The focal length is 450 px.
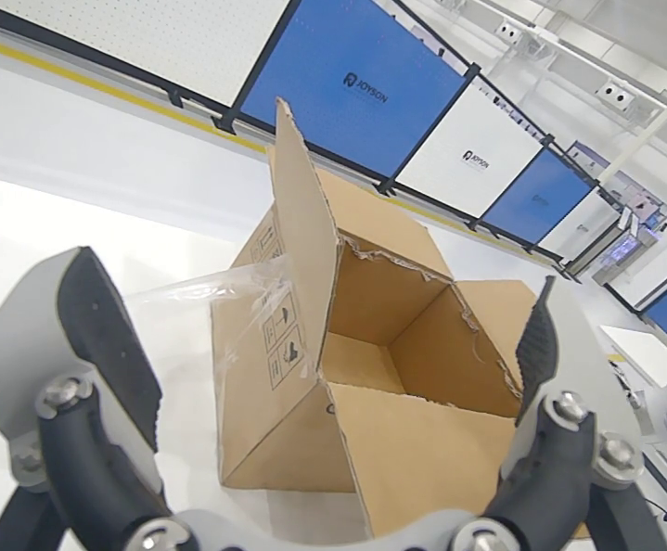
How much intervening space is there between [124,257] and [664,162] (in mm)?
6837

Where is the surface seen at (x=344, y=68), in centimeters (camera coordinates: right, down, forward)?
(6.9, -123.3, 258.0)

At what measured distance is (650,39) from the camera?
18.462ft

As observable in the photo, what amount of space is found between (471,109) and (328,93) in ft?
3.765

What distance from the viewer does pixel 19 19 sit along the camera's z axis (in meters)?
1.793

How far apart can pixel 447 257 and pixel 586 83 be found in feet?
15.047

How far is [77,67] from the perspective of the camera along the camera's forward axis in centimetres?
202.4

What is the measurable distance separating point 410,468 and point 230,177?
6.710ft

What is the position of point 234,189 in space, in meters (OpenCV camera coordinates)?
(-0.476, -0.416, 2.118)

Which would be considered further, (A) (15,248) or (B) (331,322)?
(B) (331,322)

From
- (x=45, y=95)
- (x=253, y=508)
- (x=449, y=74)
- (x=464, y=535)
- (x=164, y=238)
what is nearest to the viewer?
(x=464, y=535)

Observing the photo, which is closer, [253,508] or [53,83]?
[253,508]

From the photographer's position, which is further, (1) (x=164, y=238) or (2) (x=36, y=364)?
(1) (x=164, y=238)

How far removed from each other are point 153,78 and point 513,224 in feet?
11.386

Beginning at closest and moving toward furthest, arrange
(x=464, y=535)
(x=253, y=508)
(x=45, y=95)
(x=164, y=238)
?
(x=464, y=535) → (x=253, y=508) → (x=164, y=238) → (x=45, y=95)

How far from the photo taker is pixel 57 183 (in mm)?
1443

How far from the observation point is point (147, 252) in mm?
542

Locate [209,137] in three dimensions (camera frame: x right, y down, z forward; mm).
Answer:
(-667, -744, 2340)

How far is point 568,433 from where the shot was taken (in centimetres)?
8.2

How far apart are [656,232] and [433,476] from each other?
19.318ft

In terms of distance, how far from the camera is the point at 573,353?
0.098 metres

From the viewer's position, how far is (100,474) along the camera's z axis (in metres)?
0.073

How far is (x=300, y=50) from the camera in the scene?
240.6 cm
